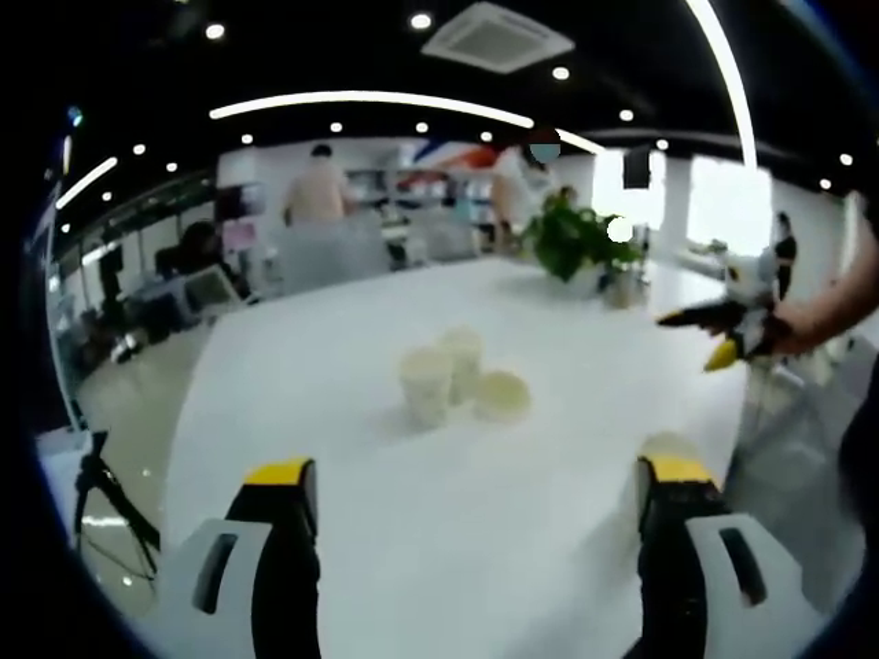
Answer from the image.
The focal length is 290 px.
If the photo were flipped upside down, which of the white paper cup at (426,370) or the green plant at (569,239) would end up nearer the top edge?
The white paper cup
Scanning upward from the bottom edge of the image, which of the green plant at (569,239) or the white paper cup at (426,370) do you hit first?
The white paper cup
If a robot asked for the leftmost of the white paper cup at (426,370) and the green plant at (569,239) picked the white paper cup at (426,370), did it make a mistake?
No
